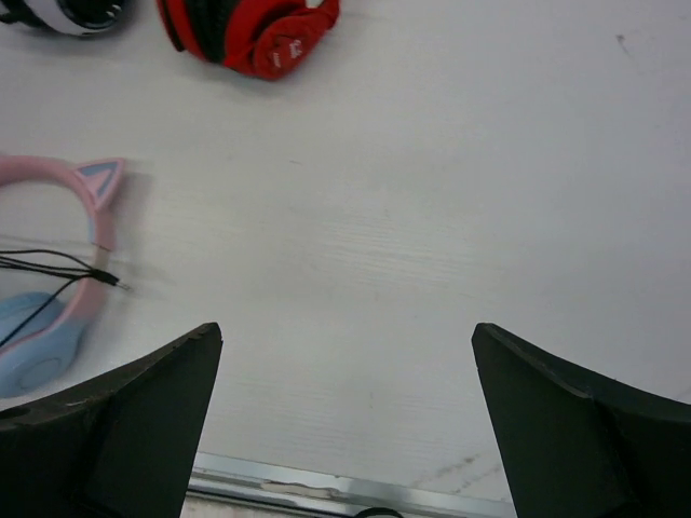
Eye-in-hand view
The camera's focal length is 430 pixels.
lateral correction for the red-and-black headphones at (260, 38): Left.
the blue ear cup at (29, 364) left or right of hand: Left.
fingertips → the white-and-black headphones at (68, 16): 15.4 inches.
the red-and-black headphones at (260, 38) forward offset from the gripper tips along the gripper's axis: 10.7 inches.
forward gap from the jaw tips along the gripper's axis to the blue ear cup at (29, 364): 3.0 inches.
